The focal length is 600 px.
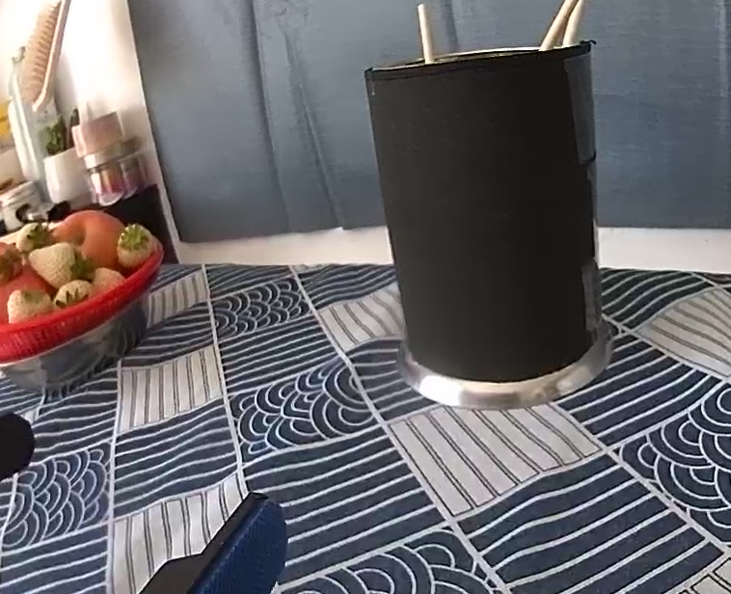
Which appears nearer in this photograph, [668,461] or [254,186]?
[668,461]

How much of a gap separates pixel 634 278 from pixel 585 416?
13.9 cm

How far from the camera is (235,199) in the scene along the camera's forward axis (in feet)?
2.00

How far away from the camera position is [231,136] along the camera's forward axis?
1.898 ft

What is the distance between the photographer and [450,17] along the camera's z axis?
1.376ft

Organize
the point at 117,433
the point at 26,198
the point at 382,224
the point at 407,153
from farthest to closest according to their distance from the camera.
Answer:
the point at 26,198 > the point at 382,224 > the point at 117,433 > the point at 407,153

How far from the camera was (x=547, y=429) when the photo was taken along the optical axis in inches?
9.92

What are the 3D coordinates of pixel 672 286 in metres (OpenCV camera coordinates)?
(0.188, -0.008, 0.332)

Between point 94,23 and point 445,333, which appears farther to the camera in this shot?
point 94,23

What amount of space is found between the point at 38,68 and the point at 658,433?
0.63 m

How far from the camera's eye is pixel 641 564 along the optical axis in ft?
0.57

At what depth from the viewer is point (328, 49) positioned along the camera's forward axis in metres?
0.48

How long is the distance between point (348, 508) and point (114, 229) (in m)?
0.30

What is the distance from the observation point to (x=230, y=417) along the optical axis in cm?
31.7

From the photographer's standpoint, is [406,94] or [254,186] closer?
[406,94]

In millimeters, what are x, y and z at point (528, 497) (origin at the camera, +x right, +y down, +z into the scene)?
(62, 78, 216)

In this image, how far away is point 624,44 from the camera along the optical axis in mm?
366

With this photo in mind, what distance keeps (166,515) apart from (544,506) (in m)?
0.17

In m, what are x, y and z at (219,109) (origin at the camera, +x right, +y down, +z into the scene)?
(-0.155, -0.187, 0.573)

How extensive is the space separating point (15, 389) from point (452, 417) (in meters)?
0.35

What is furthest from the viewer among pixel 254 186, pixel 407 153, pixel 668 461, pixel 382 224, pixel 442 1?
pixel 254 186

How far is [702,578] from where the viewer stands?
15.9 centimetres

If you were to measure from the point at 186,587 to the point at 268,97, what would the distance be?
516mm
